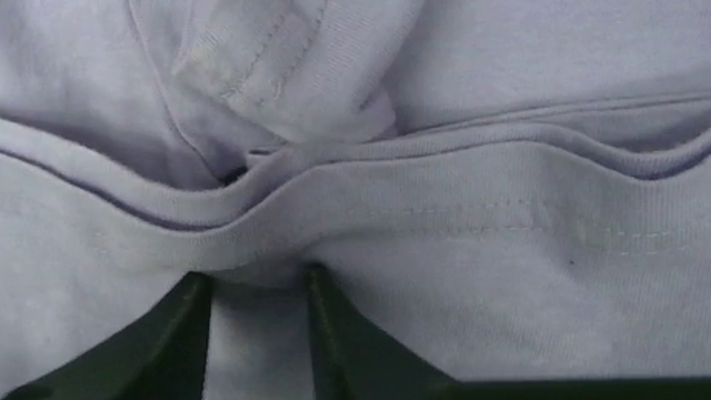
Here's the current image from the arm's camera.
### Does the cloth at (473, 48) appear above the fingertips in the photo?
Yes.

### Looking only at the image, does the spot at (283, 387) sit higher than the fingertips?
No.

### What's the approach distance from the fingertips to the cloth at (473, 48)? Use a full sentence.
To be level with the cloth at (473, 48), the gripper must still advance 23 mm.

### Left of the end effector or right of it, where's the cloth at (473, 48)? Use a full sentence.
To center on the cloth at (473, 48), the arm must translate right.

